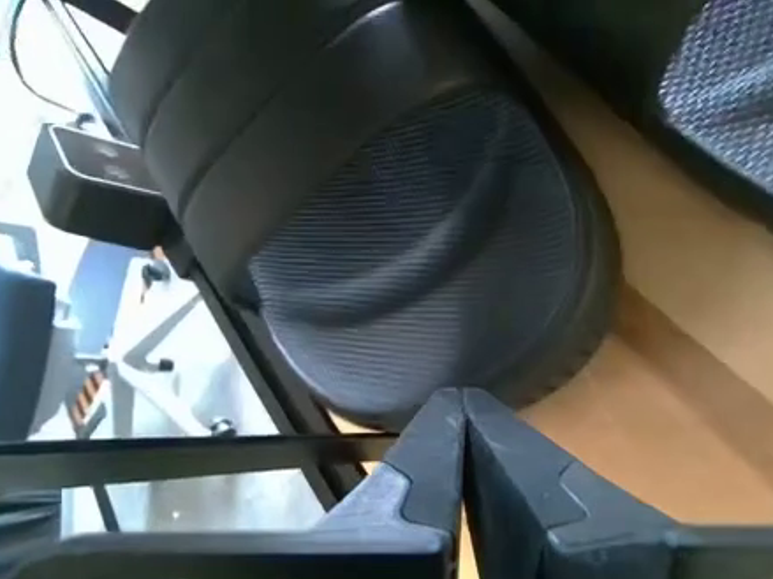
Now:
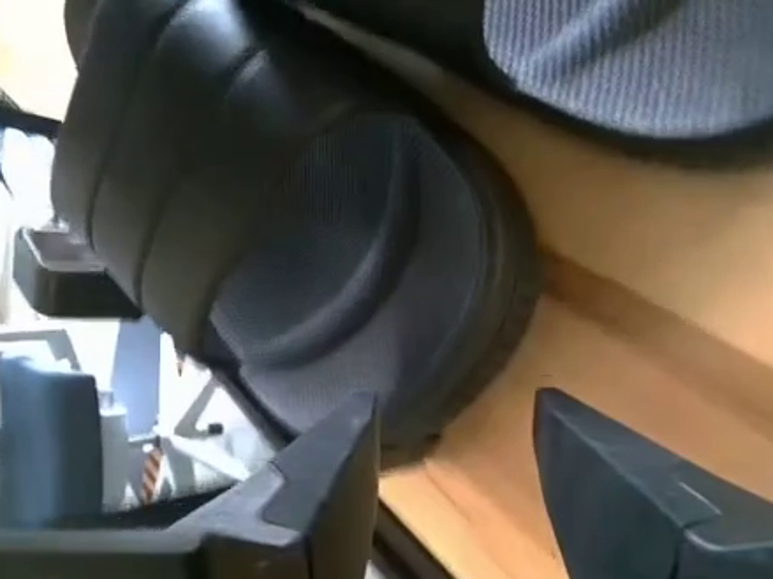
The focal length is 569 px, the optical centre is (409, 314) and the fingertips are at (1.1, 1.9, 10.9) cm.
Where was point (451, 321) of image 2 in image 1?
[529, 330]
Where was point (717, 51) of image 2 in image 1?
out of view
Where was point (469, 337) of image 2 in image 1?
[541, 352]
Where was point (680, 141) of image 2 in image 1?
out of view
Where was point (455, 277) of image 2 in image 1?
[541, 285]
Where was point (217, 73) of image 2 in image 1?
[334, 9]
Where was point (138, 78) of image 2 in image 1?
out of view
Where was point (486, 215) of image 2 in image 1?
[585, 232]
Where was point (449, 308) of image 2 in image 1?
[529, 315]
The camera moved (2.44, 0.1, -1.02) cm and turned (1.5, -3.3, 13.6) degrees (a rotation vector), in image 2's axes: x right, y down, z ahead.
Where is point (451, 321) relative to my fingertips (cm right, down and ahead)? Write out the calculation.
Match in image 1: (529, 330)
Lens distortion: small
With the camera's turn undone = (529, 330) rotated by (-1.5, 3.3, -13.6) degrees = (566, 312)
Disparity in x = 566 − 451 = 115 px
Pixels from centre = 566 − 409 = 157 px
Depth = (focal length × move right − pixels from centre × move ahead) ÷ disparity = (569 × 2.44 − 157 × (-1.02)) ÷ 115 = (1388.36 − (-160.14)) ÷ 115 = 1548.5 ÷ 115 = 13.5 cm
Right of the camera = (x − centre x) × depth ÷ focal length = (451 − 409) × 13.5 ÷ 569 = 1.0 cm
Down from the camera = (y − centre y) × depth ÷ focal length = (321 − 314) × 13.5 ÷ 569 = 0.2 cm
From the fingertips = (right, down, depth) − fingertips = (1.0, 0.2, 13.5) − (1.1, 1.9, 10.9) = (-0.1, -1.7, 2.6) cm
Between the fingers? no
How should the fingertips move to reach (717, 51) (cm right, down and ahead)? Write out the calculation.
Match in image 1: out of view, so can't triangulate
Depth by eye ≈ 10.2 cm
Right of the camera = (x − centre x) × depth ÷ focal length = (717 − 409) × 10.2 ÷ 569 = 5.5 cm
Down from the camera = (y − centre y) × depth ÷ focal length = (51 − 314) × 10.2 ÷ 569 = -4.7 cm
From the fingertips = (right, down, depth) − fingertips = (5.5, -4.7, 10.2) − (1.1, 1.9, 10.9) = (4.4, -6.6, -0.7) cm
Between the fingers? no
